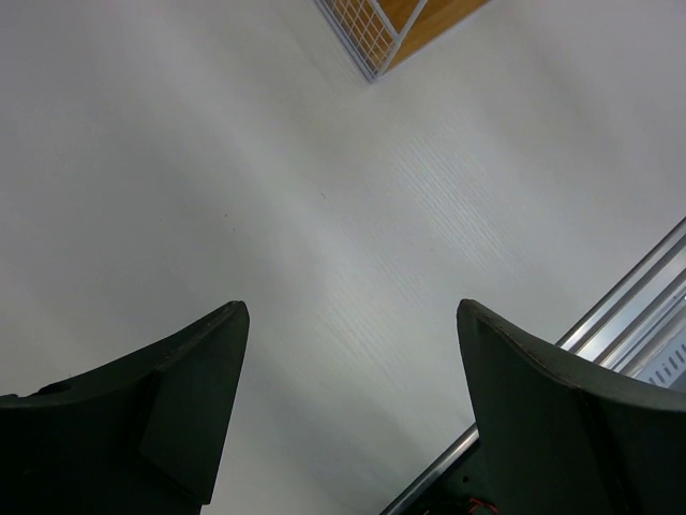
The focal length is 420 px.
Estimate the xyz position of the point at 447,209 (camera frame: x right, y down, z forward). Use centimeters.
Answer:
(9.8, -4.8, 41.3)

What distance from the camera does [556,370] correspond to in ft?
0.270

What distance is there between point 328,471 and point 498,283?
0.249 m

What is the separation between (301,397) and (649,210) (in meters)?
0.422

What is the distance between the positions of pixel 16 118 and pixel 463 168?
0.396 meters

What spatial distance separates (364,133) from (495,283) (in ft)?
0.652

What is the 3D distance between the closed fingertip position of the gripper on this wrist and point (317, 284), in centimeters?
24.4

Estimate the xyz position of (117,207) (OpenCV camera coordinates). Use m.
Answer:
(-0.199, -0.044, 0.358)

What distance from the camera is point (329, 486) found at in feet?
1.310

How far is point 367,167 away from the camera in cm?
39.7

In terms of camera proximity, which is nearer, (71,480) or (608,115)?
(71,480)

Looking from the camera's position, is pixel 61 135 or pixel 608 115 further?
pixel 608 115

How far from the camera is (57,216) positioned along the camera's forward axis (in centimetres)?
34.9

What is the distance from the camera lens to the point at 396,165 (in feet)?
1.319

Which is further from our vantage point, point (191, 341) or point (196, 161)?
point (196, 161)

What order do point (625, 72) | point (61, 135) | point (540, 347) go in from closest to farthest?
point (540, 347), point (61, 135), point (625, 72)

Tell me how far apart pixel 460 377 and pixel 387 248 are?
0.151m

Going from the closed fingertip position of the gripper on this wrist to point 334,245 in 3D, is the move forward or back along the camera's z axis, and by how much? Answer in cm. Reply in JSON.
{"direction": "forward", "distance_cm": 24.4}

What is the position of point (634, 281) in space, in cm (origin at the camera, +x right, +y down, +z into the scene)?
(31.4, 2.6, 45.6)

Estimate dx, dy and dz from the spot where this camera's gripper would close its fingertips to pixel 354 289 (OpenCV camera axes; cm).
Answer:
(0.5, 1.0, 24.9)

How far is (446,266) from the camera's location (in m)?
0.414

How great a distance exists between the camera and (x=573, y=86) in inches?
17.11

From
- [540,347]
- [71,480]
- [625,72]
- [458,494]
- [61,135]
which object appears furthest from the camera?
[625,72]

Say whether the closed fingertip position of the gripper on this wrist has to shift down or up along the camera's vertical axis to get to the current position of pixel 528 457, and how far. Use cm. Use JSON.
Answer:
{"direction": "down", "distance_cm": 2.3}

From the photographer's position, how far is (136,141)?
35.9 cm

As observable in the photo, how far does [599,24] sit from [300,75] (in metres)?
0.324

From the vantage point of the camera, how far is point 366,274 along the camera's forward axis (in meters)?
0.400
